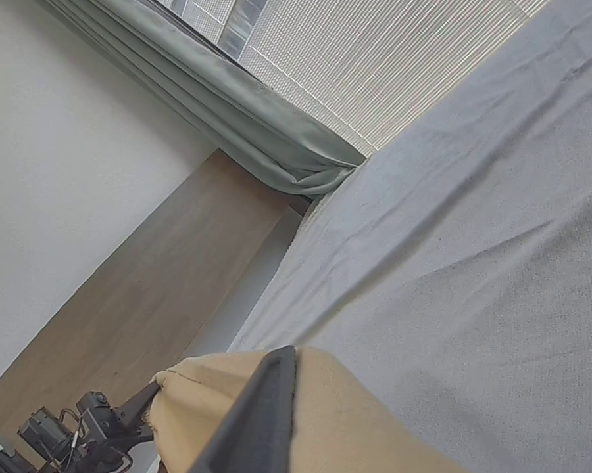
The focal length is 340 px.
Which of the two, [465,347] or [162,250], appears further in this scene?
[162,250]

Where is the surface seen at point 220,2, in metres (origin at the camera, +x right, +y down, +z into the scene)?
(-0.300, -0.895, 1.104)

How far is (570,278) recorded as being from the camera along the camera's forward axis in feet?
0.80

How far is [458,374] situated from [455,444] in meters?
0.07

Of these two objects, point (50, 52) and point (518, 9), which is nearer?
point (518, 9)

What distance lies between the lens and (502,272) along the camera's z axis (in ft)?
1.07

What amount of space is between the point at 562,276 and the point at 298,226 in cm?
123.8

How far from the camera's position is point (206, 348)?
1.09 meters

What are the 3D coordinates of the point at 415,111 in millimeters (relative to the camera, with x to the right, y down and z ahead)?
(428, -434, 1114)

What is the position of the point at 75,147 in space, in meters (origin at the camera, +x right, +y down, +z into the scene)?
(-0.870, -0.319, 1.162)

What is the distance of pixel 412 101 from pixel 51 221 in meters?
1.33

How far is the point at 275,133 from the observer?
1.26 metres

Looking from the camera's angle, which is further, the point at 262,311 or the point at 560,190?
the point at 262,311

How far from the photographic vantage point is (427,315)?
0.39 m

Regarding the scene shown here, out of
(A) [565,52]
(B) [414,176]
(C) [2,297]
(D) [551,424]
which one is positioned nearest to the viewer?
(D) [551,424]

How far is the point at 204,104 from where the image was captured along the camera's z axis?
1.26 m

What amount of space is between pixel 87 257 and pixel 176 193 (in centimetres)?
40.3

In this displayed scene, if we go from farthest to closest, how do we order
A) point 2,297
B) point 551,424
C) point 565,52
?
point 2,297 → point 565,52 → point 551,424

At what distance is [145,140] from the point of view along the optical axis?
4.304 feet

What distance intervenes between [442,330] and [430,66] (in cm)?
94.4

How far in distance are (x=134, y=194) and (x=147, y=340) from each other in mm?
538

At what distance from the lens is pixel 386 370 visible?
15.65 inches

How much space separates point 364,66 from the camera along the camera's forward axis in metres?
1.07
